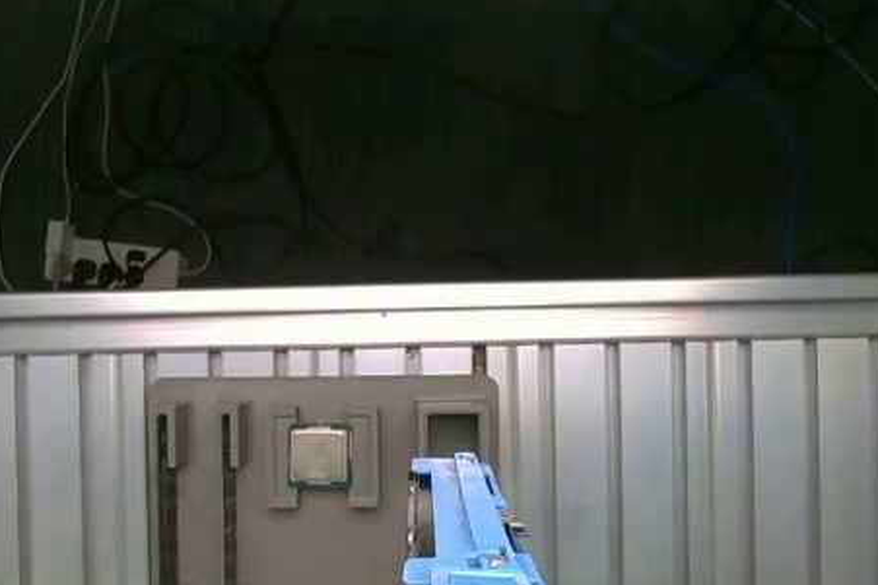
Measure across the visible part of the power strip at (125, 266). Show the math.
Physical span ≈ 22.8 cm
Edge pixels: (45, 250), (180, 277)
Span in the image = sqrt((180 - 45)^2 + (277 - 250)^2) = 138 px
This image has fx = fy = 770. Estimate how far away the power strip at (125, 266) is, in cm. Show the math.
Distance = focal length * physical span / span in the image = 770 * 22.8 / 138 = 127.2 cm
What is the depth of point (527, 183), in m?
1.292
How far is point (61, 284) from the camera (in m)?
1.273
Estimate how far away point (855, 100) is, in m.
1.287
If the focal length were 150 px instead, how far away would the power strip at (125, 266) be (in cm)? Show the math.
Distance = focal length * physical span / span in the image = 150 * 22.8 / 138 = 24.8 cm
